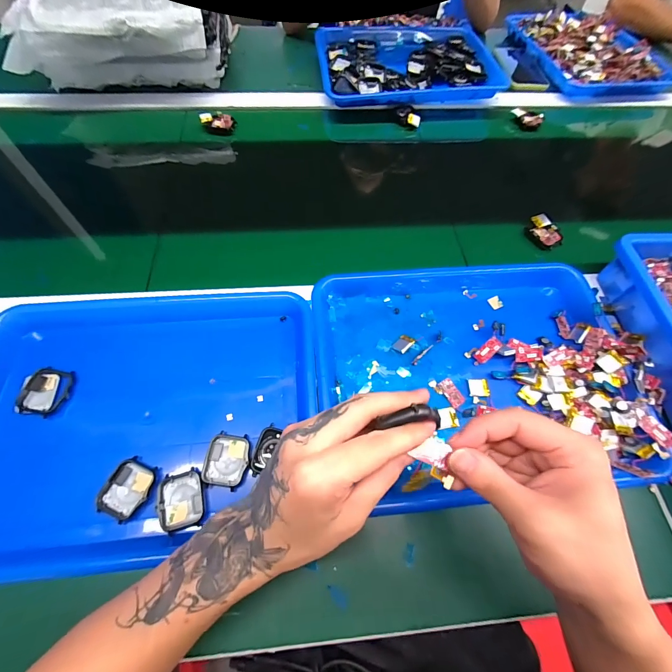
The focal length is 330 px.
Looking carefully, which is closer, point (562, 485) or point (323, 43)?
point (562, 485)

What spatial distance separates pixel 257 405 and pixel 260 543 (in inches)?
6.10

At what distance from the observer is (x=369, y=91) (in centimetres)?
57.1

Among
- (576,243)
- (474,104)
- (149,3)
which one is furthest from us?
(576,243)

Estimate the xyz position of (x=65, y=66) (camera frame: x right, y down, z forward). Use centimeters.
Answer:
(-43.0, -42.9, 52.4)

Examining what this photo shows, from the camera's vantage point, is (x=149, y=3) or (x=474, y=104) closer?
(x=149, y=3)

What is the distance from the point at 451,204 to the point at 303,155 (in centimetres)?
104.0

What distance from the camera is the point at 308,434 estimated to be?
0.629 ft

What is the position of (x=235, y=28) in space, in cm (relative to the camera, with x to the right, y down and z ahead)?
(-21.5, -65.9, 70.4)

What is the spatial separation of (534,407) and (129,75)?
2.632ft

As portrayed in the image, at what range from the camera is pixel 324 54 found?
0.61 meters

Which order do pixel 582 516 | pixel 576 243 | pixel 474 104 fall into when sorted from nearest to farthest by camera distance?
pixel 582 516
pixel 474 104
pixel 576 243

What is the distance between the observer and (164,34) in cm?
49.8

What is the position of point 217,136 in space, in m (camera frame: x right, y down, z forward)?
(-0.201, -0.338, 0.558)

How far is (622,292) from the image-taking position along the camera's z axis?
1.280 ft

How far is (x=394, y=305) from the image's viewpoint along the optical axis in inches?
15.58

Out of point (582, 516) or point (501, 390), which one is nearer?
point (582, 516)

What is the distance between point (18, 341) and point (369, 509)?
392mm

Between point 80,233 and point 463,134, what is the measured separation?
877 mm

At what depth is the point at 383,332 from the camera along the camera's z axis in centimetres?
37.6

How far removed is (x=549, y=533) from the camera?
0.18 metres

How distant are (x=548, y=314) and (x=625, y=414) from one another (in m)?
0.13

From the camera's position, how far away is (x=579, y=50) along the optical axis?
0.67m
